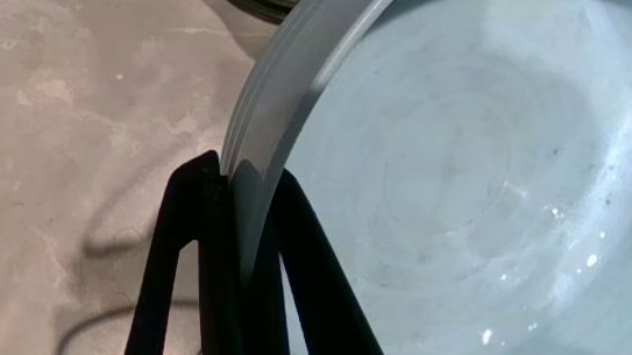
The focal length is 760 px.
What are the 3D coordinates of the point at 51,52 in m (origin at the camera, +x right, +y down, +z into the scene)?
(-0.230, -0.109, 0.633)

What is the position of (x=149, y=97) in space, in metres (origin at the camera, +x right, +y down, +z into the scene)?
(-0.144, -0.069, 0.642)

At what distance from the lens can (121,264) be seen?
62.7 cm

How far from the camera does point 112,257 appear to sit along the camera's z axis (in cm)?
62.6

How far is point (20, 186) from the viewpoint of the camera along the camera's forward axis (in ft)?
2.04

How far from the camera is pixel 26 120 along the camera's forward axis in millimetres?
625

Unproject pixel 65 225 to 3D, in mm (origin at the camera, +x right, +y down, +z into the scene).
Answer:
(-215, 41, 623)

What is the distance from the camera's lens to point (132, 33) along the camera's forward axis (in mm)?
644

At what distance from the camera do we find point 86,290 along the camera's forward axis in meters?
0.62

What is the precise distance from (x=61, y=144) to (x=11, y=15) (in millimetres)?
123

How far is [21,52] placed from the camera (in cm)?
62.9

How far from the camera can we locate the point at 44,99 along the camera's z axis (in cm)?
62.9

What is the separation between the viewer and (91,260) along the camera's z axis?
62.4cm
